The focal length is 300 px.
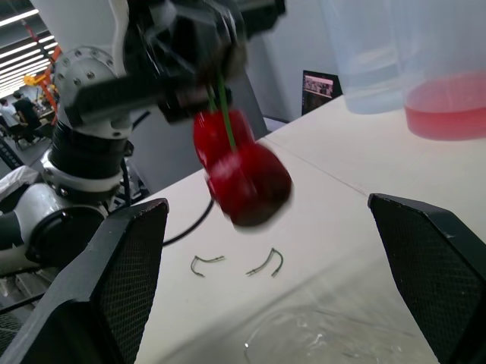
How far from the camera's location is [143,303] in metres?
0.075

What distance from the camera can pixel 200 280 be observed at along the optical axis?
15.81 inches

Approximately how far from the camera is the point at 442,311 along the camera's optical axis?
0.067 m

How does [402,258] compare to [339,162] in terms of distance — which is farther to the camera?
[339,162]

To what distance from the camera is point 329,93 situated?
3.364 ft

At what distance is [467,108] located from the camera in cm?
43.2

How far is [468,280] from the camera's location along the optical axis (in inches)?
2.33

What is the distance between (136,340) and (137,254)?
0.78 inches

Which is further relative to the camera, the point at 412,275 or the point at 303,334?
the point at 303,334

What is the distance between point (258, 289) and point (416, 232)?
0.299 meters

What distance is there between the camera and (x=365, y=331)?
26.0 cm

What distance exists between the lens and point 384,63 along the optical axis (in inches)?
23.19

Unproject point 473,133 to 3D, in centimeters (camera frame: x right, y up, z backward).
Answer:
(34.7, 7.3, -43.8)

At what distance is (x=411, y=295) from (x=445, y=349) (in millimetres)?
15

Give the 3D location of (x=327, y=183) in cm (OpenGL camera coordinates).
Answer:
(14.0, -0.2, -48.3)

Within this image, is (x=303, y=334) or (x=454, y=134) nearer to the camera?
(x=303, y=334)

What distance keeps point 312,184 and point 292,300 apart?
0.225m
